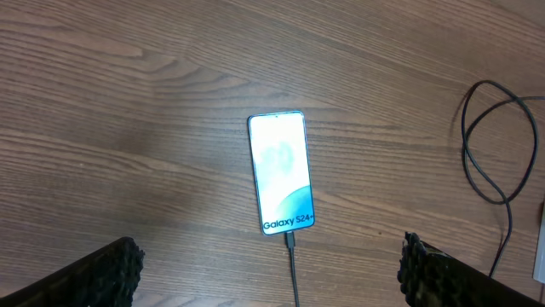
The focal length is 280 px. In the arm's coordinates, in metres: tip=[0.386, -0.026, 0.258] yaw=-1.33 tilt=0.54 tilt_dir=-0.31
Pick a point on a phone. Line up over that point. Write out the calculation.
Phone: at (277, 128)
Spot straight below the gripper: (209, 179)
Gap right in the picture ≈ 0.084 m
Gap up in the picture ≈ 0.066 m
Picture right, in the arm's axes = (cos(yaw), sin(yaw)) = (cos(-1.33), sin(-1.33)) = (0.238, -0.971)
Picture up, in the arm's axes = (-sin(yaw), cos(yaw)) = (0.971, 0.238)
Move = gap right * picture right + gap up * picture up = 0.084 * (0.238, -0.971) + 0.066 * (0.971, 0.238) = (0.084, -0.066) m
New position = tip + move = (0.386, -0.026) + (0.084, -0.066) = (0.470, -0.092) m
Distance to move = sqrt(0.084^2 + (-0.066)^2) = 0.107 m
Lined up before moving (within 0.02 m)? 0.107 >= 0.02, so no
